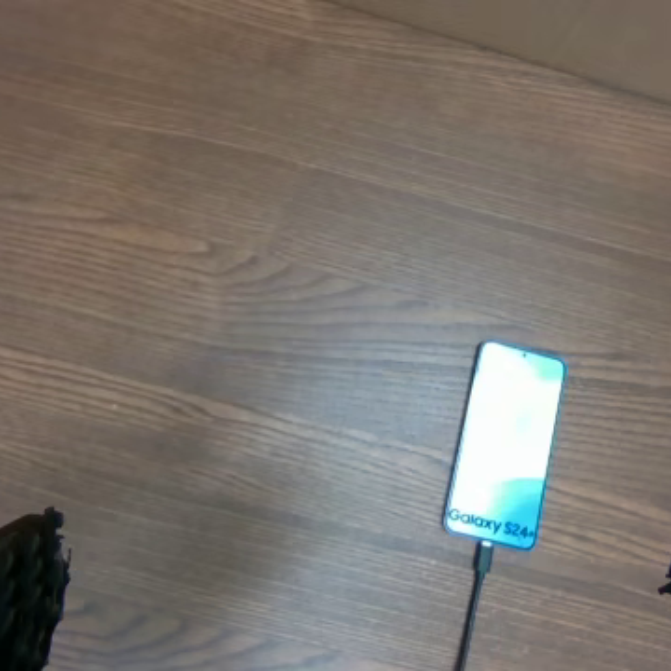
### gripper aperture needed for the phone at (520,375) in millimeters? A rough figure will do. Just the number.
75

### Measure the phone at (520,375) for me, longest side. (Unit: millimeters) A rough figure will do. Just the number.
156

